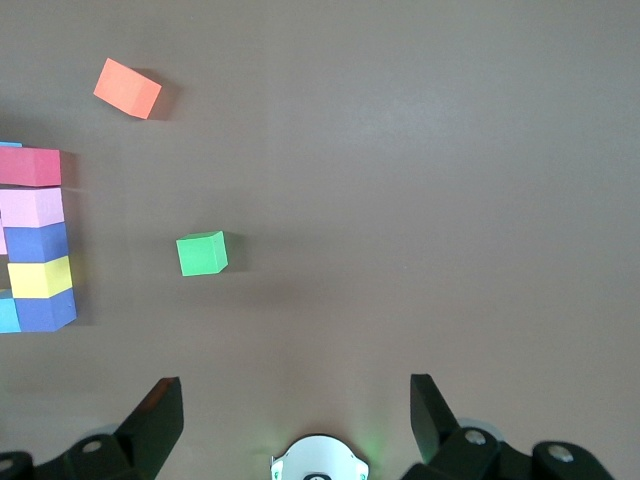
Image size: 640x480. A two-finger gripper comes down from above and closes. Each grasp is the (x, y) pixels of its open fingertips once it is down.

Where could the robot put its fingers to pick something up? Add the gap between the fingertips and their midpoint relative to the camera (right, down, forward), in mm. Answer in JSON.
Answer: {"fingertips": [[196, 229], [212, 275]], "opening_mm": 83, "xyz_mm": [-198, 18, 651]}

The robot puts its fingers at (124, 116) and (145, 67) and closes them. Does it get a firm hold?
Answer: Yes

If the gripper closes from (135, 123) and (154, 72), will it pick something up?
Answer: Yes

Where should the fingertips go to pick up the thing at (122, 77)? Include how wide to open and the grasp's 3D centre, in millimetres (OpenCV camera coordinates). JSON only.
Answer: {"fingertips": [[116, 111], [134, 64]], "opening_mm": 78, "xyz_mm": [-310, -242, 604]}

